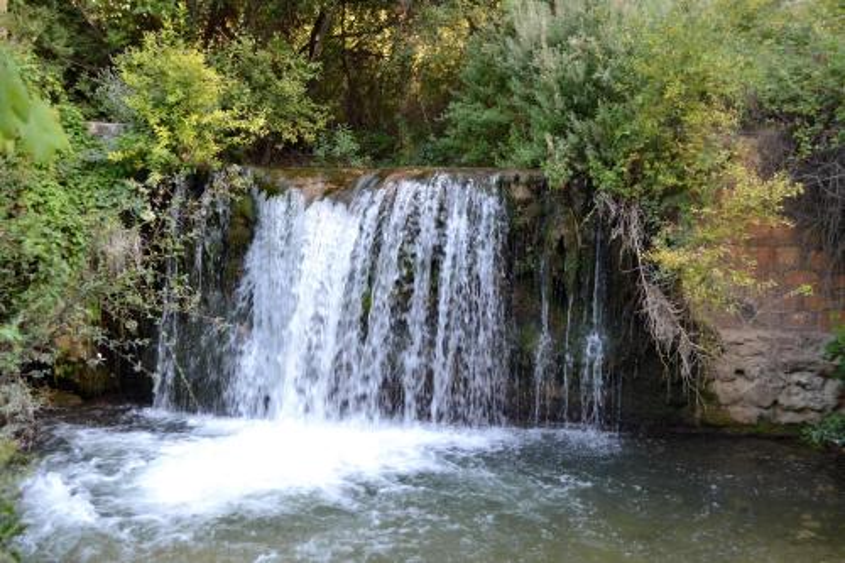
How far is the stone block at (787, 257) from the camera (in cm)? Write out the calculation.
Edge pixels: (776, 256), (799, 256)
Actual size ~ 20.6 cm
Size in pixels = 799 - 776 = 23 px
Focal length ~ 750 px
Distance from the camera = focal length * actual size / size in pixels = 750 * 20.6 / 23 = 671.7 cm
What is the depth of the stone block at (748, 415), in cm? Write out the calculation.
Edge pixels: (725, 409), (767, 412)
Actual size ~ 37.5 cm
Size in pixels = sqrt((767 - 725)**2 + (412 - 409)**2) = 42 px
Distance from the camera = focal length * actual size / size in pixels = 750 * 37.5 / 42 = 669.6 cm
